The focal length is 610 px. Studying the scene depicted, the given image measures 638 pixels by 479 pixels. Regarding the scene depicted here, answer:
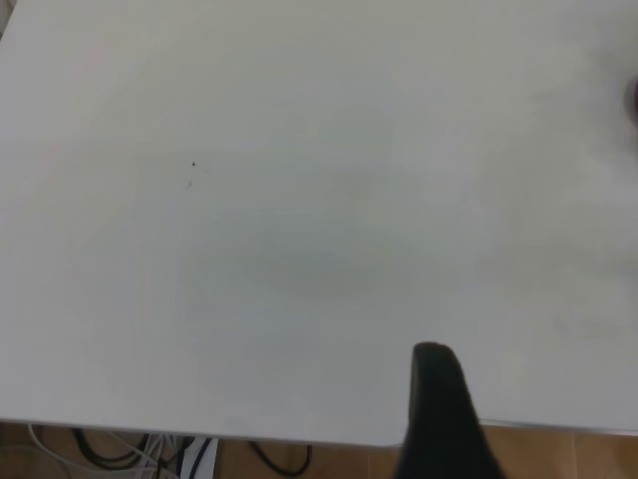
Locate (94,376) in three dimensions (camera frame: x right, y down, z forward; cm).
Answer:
(-18.2, 10.2, 48.3)

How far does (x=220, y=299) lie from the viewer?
0.509 meters

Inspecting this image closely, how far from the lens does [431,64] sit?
0.617m

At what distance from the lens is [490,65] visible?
2.019 ft

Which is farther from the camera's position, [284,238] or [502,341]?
[284,238]

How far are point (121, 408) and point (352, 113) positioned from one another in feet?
1.098

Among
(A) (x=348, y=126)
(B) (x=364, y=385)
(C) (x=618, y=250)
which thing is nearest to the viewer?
(B) (x=364, y=385)

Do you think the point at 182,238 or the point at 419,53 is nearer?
the point at 182,238

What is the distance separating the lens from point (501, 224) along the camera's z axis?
53.8 cm

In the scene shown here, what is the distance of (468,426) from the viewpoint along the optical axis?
9.3cm

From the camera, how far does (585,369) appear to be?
0.481 meters

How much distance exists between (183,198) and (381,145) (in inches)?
7.44

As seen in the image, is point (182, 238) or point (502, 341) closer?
point (502, 341)

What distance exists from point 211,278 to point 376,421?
17.9 centimetres

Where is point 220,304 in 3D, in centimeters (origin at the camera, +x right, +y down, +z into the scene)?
(-8.7, 4.8, 50.8)

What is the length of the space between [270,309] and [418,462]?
42.7 centimetres

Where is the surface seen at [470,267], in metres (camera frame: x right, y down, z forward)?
(0.123, 0.018, 0.520)

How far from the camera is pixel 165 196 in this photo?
553 millimetres

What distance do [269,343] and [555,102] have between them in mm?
360

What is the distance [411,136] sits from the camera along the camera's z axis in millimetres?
580

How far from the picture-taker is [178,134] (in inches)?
22.93

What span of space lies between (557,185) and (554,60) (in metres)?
0.147

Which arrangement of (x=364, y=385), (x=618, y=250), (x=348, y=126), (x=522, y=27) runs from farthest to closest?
(x=522, y=27) → (x=348, y=126) → (x=618, y=250) → (x=364, y=385)
